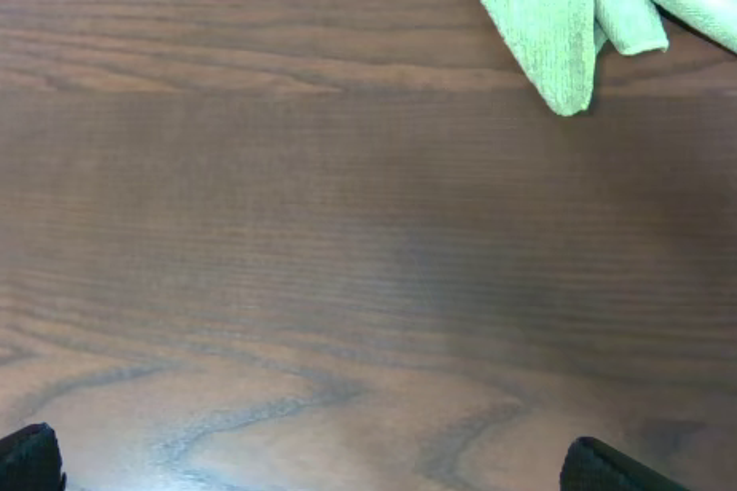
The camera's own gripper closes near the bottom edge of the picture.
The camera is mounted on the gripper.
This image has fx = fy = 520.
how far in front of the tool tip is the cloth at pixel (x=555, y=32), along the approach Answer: Estimated 234mm.
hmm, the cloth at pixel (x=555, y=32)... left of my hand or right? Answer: Should be right.
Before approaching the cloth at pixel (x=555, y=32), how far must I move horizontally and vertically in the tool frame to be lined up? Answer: It's 131mm right and 80mm up.
